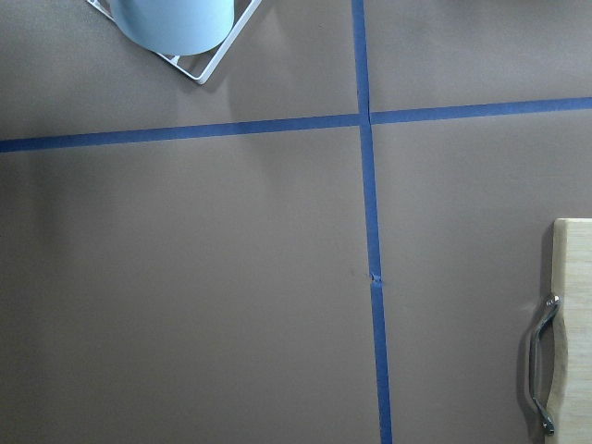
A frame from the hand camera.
By my estimate, the point at [430, 379] is 0.364 meters from the camera.
Measured in 3D, the distance from the point at [574, 210] to the point at [430, 379] is 0.186 meters.
In camera coordinates, the point at [240, 335] has a depth of 0.363 meters.
